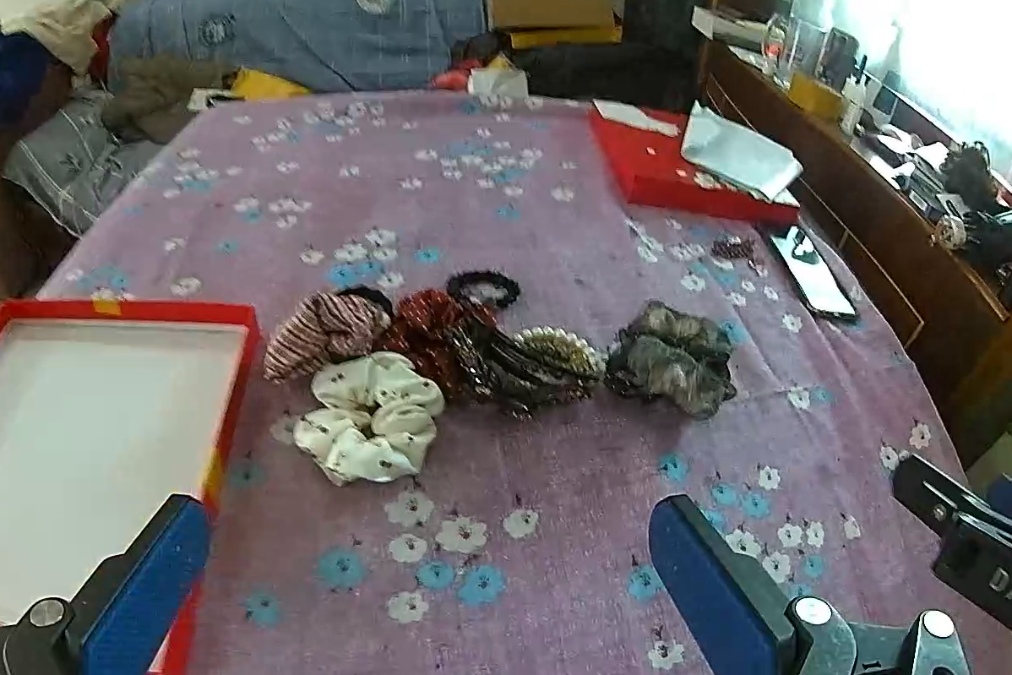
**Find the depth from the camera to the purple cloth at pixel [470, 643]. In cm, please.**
It's roughly 24.0 cm from the lens.

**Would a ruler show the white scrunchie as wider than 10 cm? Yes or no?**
no

